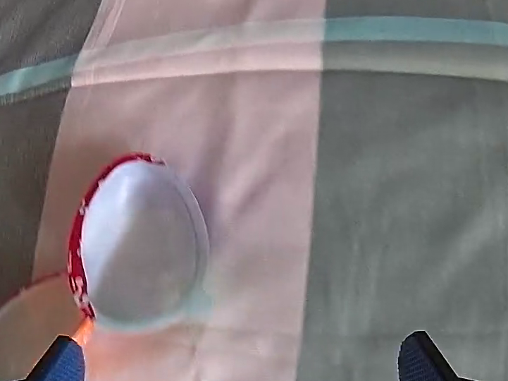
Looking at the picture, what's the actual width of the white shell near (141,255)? 5.6 cm
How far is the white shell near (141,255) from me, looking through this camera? 16.7 cm
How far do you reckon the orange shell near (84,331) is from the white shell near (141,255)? 4.4 cm
